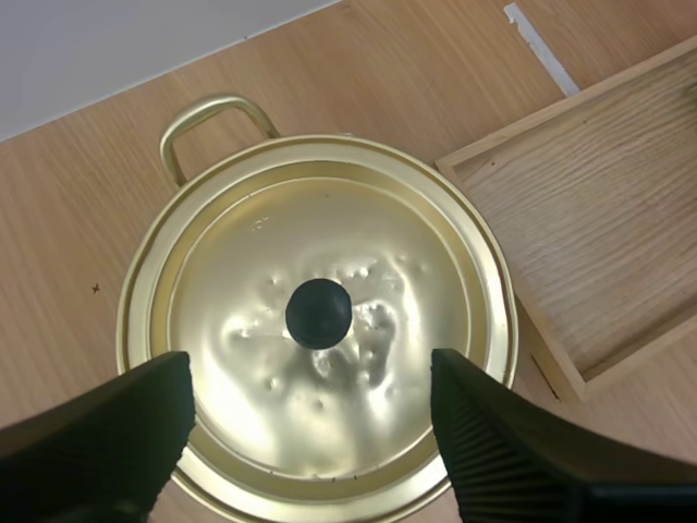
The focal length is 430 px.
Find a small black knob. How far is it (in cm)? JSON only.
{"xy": [318, 311], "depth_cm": 15.6}
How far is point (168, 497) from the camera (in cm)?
22.7
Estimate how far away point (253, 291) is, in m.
0.184
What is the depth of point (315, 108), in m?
0.287
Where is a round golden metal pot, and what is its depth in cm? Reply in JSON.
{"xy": [306, 435], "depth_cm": 17.3}
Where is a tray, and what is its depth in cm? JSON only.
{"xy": [582, 187], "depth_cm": 27.5}
